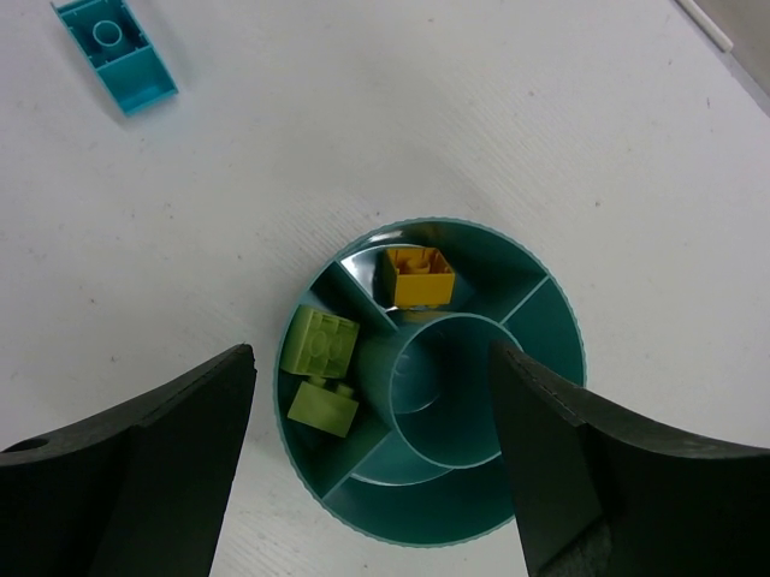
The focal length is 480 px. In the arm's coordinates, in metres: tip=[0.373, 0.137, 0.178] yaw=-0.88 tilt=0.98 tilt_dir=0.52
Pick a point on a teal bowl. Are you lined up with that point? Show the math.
Teal bowl: pixel (415, 474)
Spot straight below the gripper: (331, 346)
Offset right in the picture: about 0.053 m
Offset up in the picture: about -0.077 m
Picture right, in the arm's axes = (cos(yaw), sin(yaw)) = (cos(-0.88), sin(-0.88)) = (0.637, -0.771)
Picture up, in the arm's axes = (-sin(yaw), cos(yaw)) = (0.771, 0.637)
Move = offset right * picture right + offset up * picture up = 0.053 * (0.637, -0.771) + (-0.077) * (0.771, 0.637) = (-0.026, -0.090) m
Goal = tip + move = (0.373, 0.137) + (-0.026, -0.090) = (0.347, 0.047) m
Length of the move = sqrt((-0.026)^2 + (-0.090)^2) = 0.094 m
Lined up (within 0.02 m)? 0.094 >= 0.02, so no
